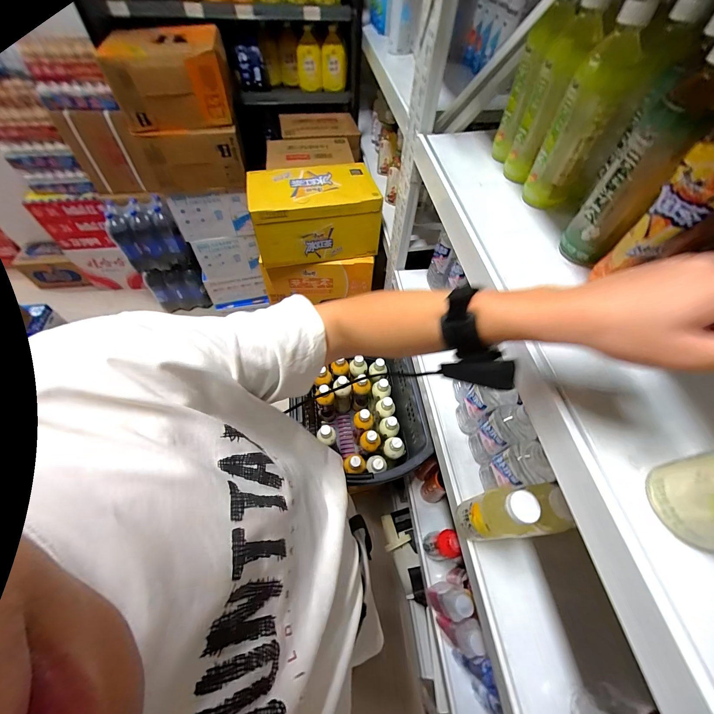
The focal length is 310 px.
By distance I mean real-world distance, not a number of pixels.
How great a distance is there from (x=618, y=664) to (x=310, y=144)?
1.586 m

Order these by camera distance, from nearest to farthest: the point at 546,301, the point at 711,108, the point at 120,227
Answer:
1. the point at 546,301
2. the point at 711,108
3. the point at 120,227

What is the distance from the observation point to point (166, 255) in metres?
1.662

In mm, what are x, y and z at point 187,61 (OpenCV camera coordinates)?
(-514, -897, 935)

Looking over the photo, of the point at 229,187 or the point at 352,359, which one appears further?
the point at 229,187

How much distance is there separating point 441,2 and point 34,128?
187.3 centimetres

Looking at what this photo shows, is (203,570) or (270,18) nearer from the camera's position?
(203,570)

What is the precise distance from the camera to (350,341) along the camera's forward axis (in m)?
0.348

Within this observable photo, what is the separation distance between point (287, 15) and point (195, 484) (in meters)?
1.622

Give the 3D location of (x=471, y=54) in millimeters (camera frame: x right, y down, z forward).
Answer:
(343, -905, 923)

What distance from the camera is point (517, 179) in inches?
21.03

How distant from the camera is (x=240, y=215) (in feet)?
4.472

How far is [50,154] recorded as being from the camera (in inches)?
58.06

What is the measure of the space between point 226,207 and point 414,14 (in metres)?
0.912

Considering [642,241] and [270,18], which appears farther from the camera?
[270,18]

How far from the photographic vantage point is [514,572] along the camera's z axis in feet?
1.737

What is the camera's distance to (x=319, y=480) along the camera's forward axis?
399 mm

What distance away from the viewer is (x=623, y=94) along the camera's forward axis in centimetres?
38.5

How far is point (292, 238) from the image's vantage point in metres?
0.975

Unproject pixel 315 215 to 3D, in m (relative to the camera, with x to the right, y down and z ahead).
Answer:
(-0.126, -0.428, 0.933)

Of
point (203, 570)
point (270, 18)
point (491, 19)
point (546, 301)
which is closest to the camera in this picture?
point (203, 570)

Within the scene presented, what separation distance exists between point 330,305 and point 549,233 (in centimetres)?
35.8

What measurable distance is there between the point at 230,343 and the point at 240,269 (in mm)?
1511
